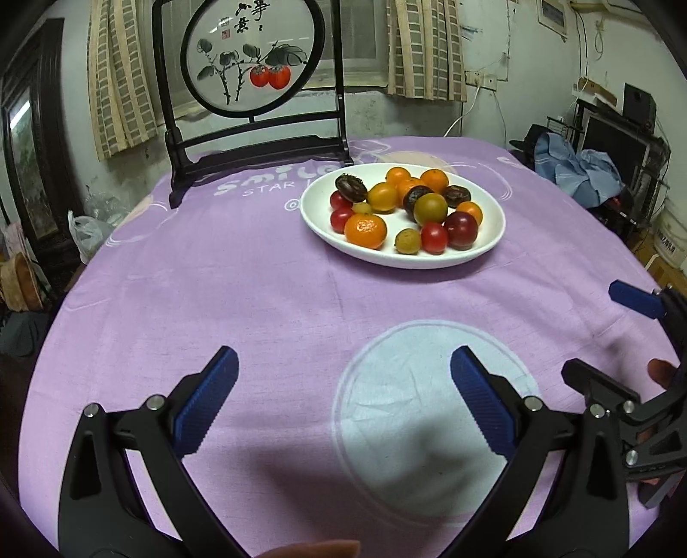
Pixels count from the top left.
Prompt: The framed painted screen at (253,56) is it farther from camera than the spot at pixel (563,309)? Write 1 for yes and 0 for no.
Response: 1

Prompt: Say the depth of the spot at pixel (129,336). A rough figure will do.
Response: 0.19 m

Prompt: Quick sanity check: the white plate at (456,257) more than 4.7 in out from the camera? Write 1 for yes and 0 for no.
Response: 1

